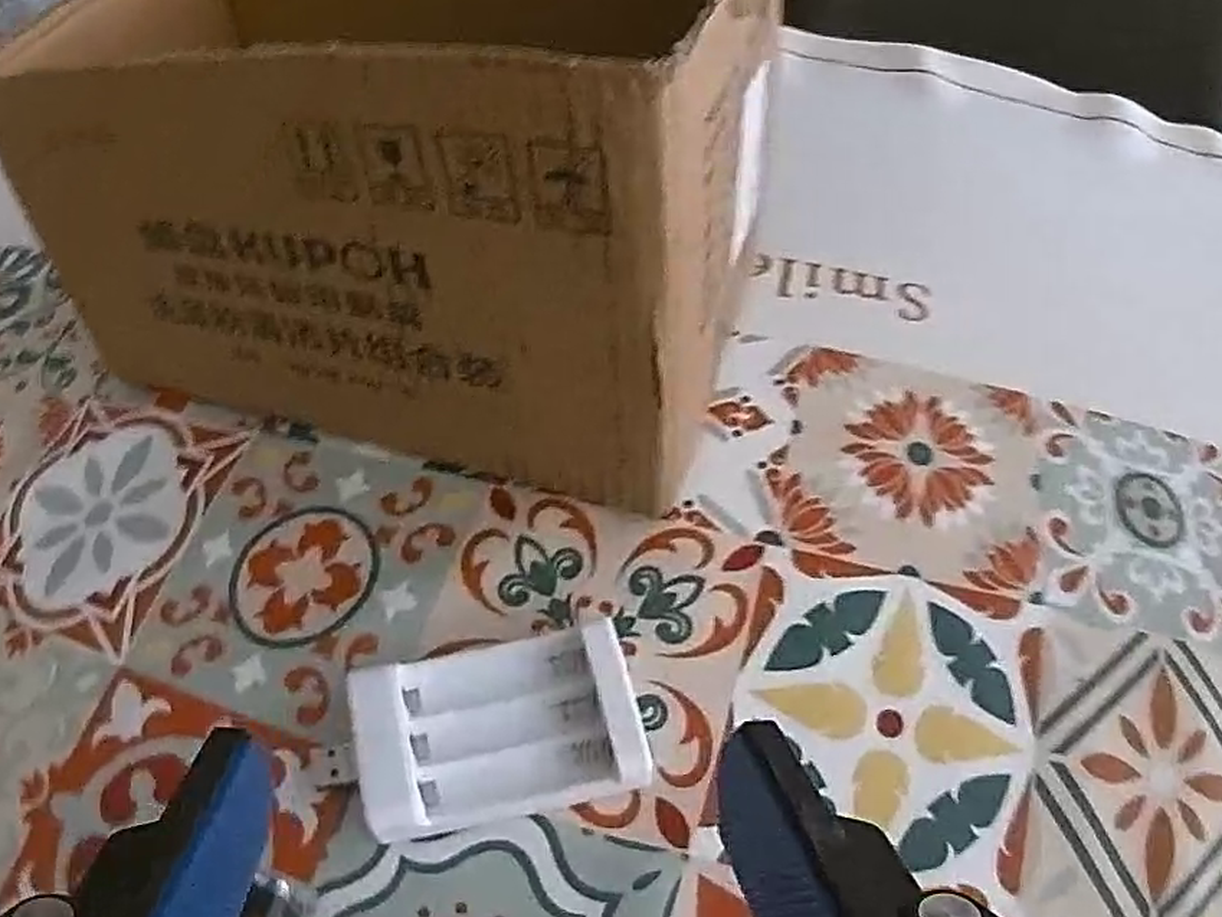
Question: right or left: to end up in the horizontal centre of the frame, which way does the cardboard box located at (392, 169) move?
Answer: right

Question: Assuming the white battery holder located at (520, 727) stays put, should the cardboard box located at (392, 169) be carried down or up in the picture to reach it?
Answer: down

